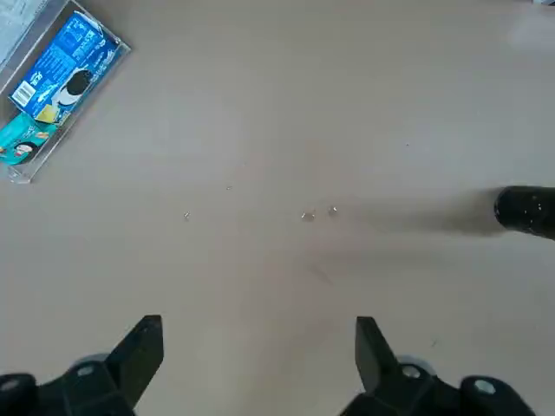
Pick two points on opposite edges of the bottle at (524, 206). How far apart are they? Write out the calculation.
Physical size ~ 8.0 cm
Edge pixels: (524, 186), (524, 231)
Size in pixels = 231 - 186 = 45 px
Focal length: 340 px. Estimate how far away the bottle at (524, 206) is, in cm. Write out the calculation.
Depth = focal length * physical size / size in pixels = 340 * 8.0 / 45 = 60.4 cm
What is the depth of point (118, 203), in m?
0.625
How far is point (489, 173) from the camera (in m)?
0.632
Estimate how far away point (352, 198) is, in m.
0.632
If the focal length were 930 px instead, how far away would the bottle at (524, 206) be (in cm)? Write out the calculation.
Depth = focal length * physical size / size in pixels = 930 * 8.0 / 45 = 165.3 cm
